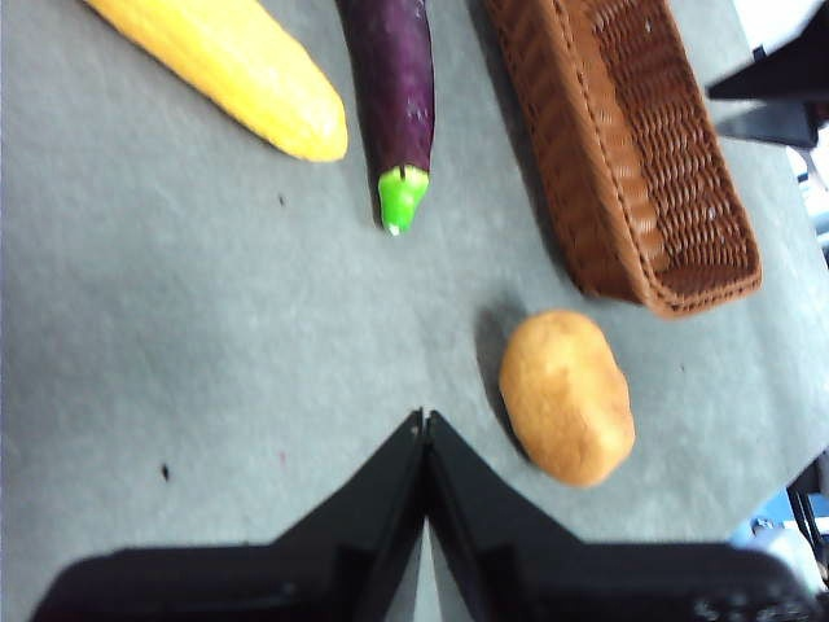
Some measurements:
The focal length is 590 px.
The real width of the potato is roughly 6.3 centimetres.
